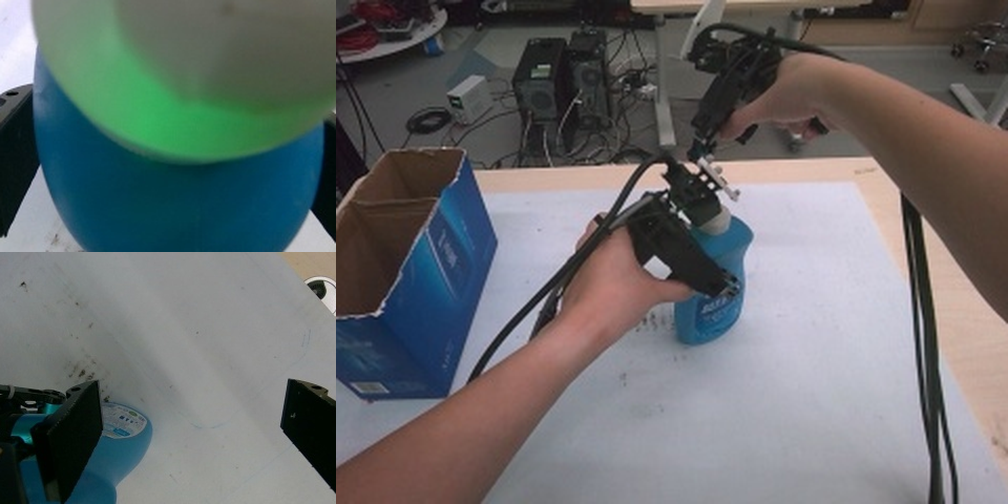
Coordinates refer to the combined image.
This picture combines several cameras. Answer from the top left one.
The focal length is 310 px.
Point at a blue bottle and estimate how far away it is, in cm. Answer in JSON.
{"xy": [168, 202], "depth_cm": 6.8}
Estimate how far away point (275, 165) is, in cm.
7.4
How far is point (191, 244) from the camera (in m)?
0.068
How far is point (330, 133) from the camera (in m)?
0.082
